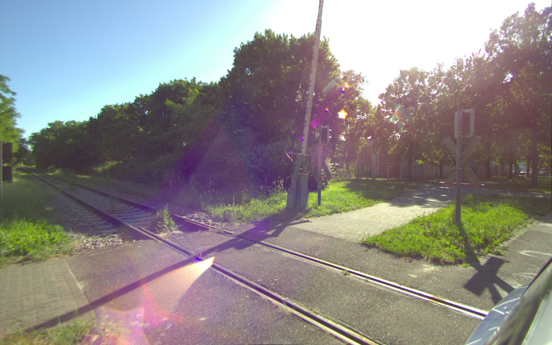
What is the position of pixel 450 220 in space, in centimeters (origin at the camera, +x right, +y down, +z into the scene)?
(430, 118, 688)

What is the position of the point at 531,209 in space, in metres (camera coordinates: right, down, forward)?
(9.03, 1.34, 9.96)

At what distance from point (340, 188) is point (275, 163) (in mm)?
4384

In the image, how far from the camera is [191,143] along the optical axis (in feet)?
62.2

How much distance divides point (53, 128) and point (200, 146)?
7027 centimetres

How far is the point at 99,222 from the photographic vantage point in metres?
8.65

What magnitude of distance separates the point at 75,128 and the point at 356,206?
8123cm

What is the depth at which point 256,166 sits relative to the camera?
15.7 meters

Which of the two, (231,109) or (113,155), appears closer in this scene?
(231,109)

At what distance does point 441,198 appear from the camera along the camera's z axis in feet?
46.1

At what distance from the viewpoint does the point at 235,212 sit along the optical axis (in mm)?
8934

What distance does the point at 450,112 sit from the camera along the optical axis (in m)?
29.5

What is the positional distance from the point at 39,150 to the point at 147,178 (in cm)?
5955

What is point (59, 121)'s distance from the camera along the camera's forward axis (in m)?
71.4

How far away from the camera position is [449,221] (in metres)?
6.79

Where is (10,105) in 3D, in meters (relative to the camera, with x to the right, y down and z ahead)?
(-35.68, -8.40, 38.87)

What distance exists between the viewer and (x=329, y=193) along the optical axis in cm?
1413

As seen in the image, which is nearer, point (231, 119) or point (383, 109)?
point (231, 119)

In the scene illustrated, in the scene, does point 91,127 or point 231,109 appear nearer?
point 231,109

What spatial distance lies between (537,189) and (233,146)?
2169 cm

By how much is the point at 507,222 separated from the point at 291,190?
572cm

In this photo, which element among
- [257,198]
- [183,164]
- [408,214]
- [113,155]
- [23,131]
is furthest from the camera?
[23,131]

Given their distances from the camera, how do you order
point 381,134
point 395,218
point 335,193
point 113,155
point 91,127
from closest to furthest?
point 395,218
point 335,193
point 381,134
point 113,155
point 91,127
